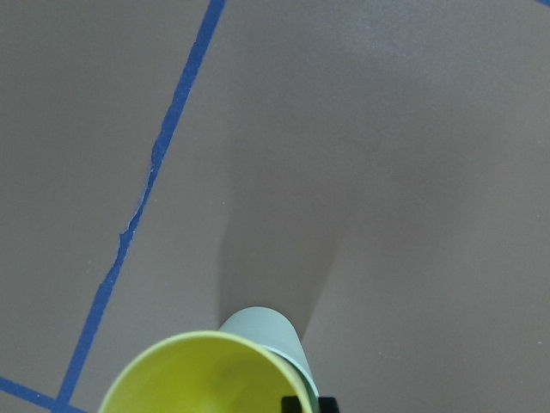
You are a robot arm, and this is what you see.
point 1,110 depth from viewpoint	10.8 inches.
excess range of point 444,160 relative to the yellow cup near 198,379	2.7 inches.
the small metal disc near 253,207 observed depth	No small metal disc in view.
